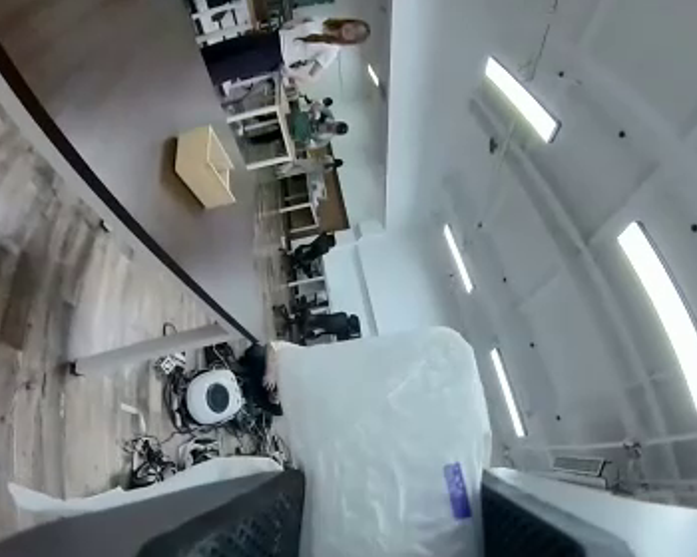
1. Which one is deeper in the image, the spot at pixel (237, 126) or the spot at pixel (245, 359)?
My answer is the spot at pixel (237, 126).
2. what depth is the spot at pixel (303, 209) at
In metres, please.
The camera is 6.18 metres from the spot at pixel (303, 209).
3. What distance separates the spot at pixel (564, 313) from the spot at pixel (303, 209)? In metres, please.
Somewhere around 5.01 metres.
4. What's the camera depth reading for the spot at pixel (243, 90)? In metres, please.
That's 4.17 metres.
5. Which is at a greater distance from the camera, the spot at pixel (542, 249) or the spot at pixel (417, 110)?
The spot at pixel (417, 110) lies farther out.
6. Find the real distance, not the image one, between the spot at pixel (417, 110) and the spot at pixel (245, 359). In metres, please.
4.03 metres or so.
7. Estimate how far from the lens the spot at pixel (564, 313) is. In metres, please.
That's 2.94 metres.
